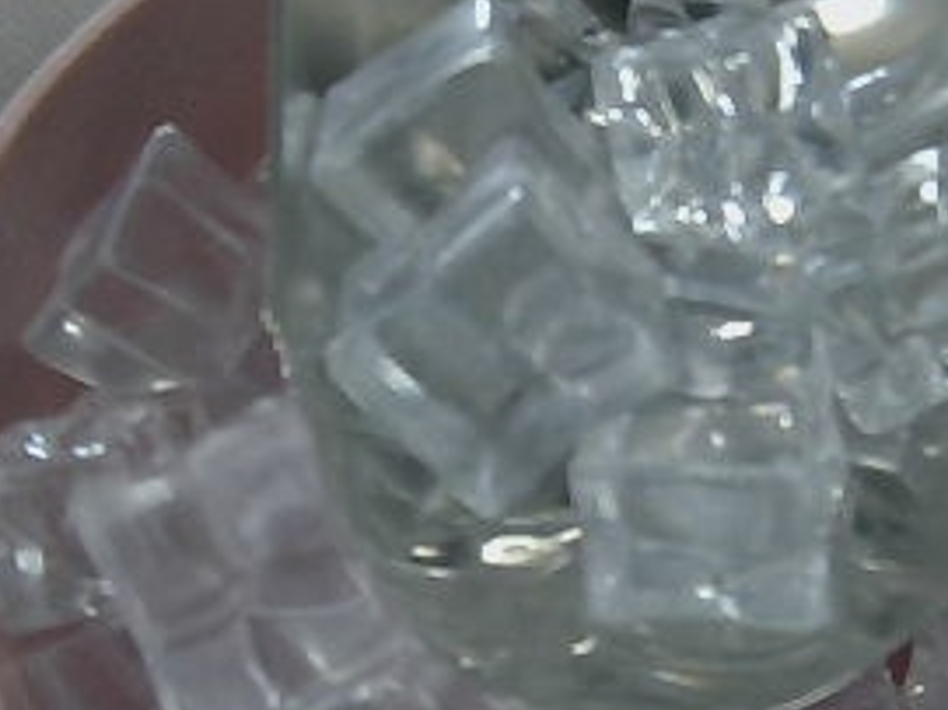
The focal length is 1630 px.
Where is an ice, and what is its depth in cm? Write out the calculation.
Location: (155, 299)
Endpoints: (86, 225), (246, 349)
Span in pixels = sqrt((246 - 86)^2 + (349 - 225)^2) = 202 px
True span: about 2.4 cm
Depth = focal length * true span / span in pixels = 1630 * 2.4 / 202 = 19.4 cm
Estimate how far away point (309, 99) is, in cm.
19.6
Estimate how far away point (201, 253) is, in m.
0.202
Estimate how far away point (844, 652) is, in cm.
17.6
